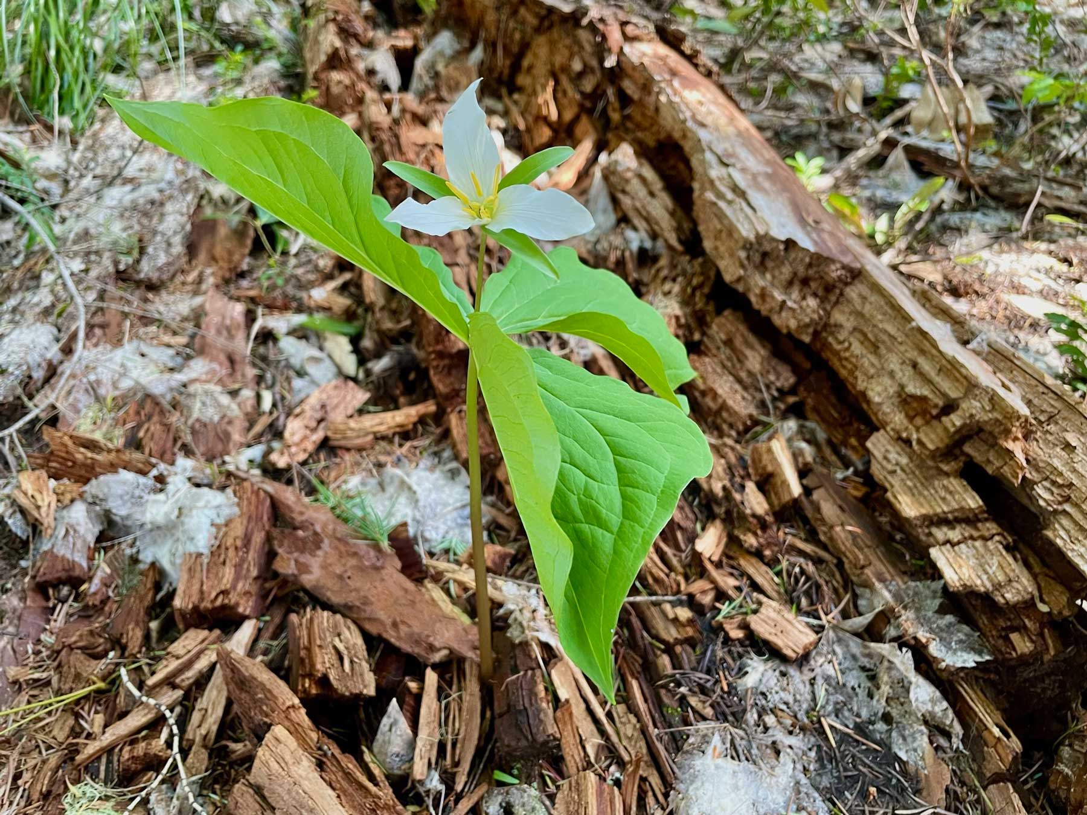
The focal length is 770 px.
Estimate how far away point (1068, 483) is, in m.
0.336
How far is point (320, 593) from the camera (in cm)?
36.3
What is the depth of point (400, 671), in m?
0.353
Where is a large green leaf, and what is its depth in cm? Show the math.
Pixel: (584, 479)
Endpoints: (486, 313), (610, 698)
Span in the image = √((610 - 486)² + (698 - 313)²) = 404 px
True span ≈ 13.3 cm
Distance from the camera = focal length · true span / span in the image = 770 · 13.3 / 404 = 25.3 cm
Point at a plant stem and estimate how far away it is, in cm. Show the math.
Pixel: (478, 491)
Endpoints: (482, 230), (485, 680)
Span in the image = √((485 - 482)² + (680 - 230)²) = 450 px
True span ≈ 19.0 cm
Distance from the camera = focal length · true span / span in the image = 770 · 19.0 / 450 = 32.5 cm
